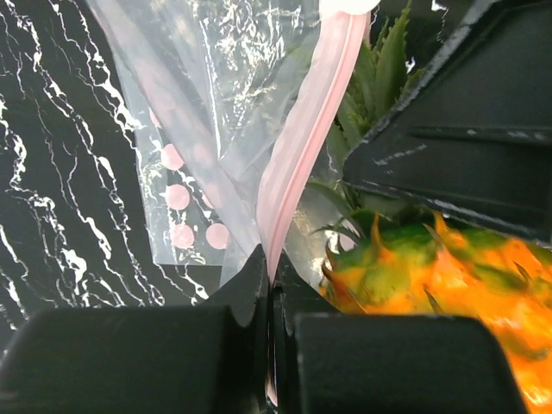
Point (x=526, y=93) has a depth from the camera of 3 inches.
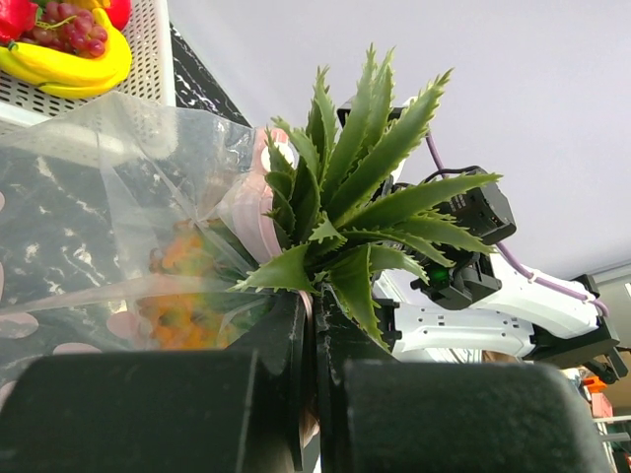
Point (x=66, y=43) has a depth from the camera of 18 inches.
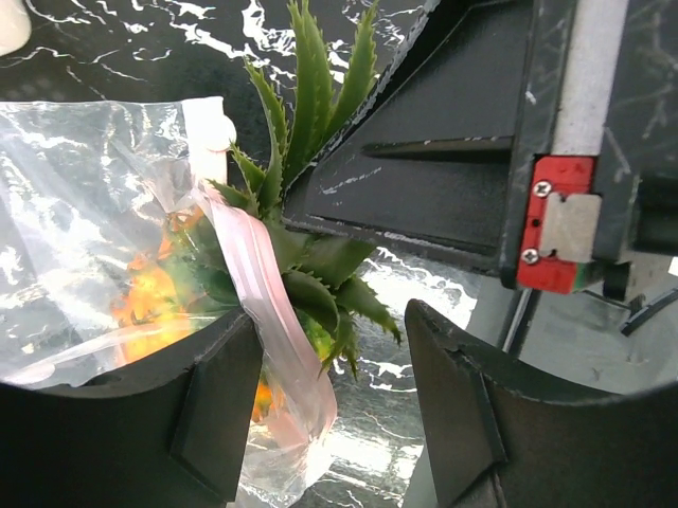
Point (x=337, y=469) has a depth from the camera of 11 inches.
